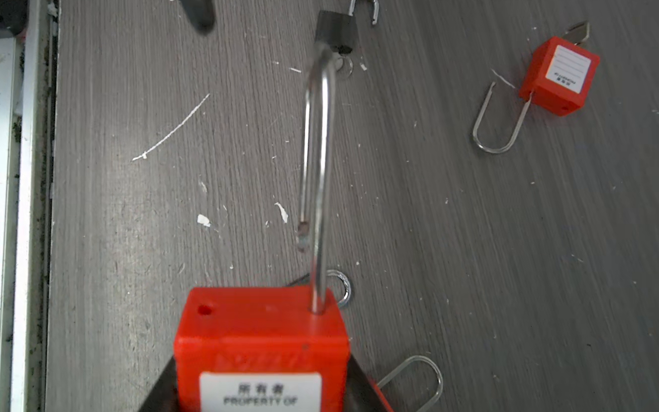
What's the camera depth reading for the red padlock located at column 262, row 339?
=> 7.4 cm
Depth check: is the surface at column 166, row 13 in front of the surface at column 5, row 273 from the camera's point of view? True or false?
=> false
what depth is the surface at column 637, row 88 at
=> 33.2 cm
